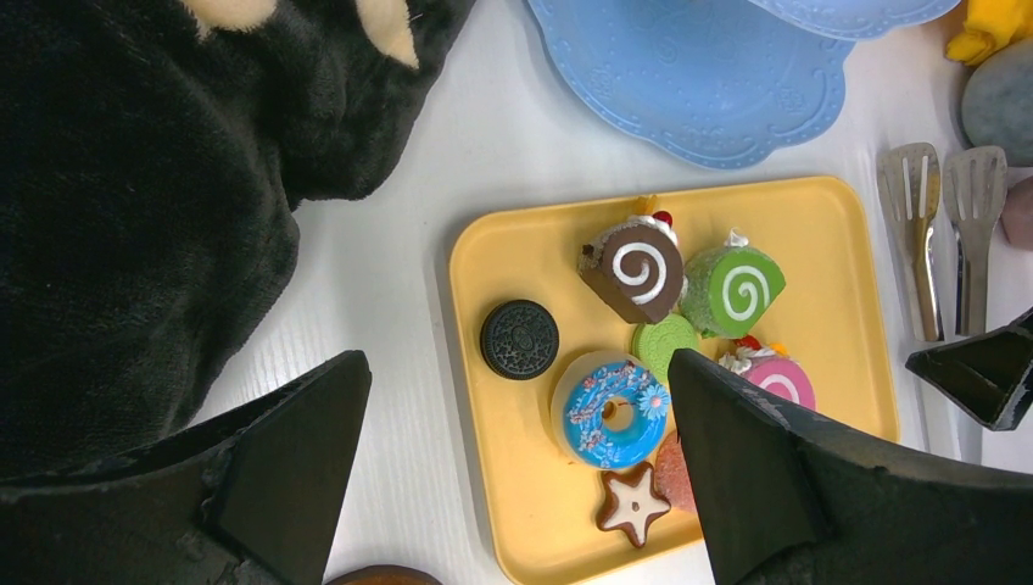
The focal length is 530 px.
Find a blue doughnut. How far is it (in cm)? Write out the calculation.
Location: (612, 450)
Edges: (598, 367), (629, 466)
Size in pixels = sqrt((629 - 598)^2 + (466 - 367)^2) = 104 px
Physical size ≈ 6.0 cm
Depth = focal length * physical size / size in pixels = 530 * 6.0 / 104 = 30.6 cm
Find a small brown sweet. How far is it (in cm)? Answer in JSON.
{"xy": [632, 506], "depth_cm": 32.1}
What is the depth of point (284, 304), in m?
0.278
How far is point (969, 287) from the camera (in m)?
0.416
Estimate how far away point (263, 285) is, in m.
0.225
